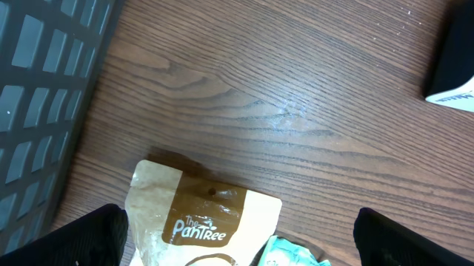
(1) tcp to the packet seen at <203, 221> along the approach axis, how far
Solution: 9.7 cm.
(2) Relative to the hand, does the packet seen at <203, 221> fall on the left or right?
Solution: Left.
